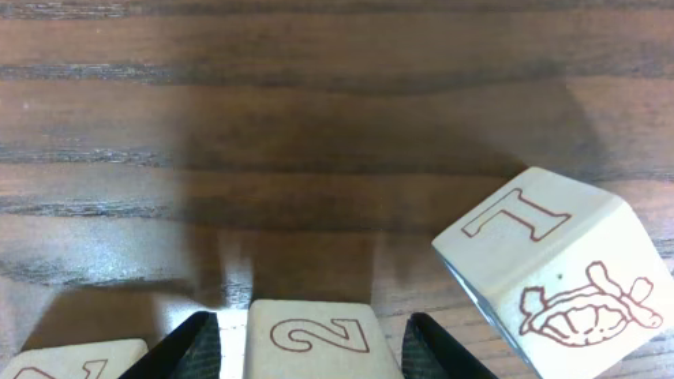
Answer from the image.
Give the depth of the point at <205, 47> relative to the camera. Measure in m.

Its depth is about 0.089 m.

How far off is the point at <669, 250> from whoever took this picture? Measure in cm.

It's 12.0 cm away.

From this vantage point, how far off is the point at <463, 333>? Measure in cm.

11.7 cm.

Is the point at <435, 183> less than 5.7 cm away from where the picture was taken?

no

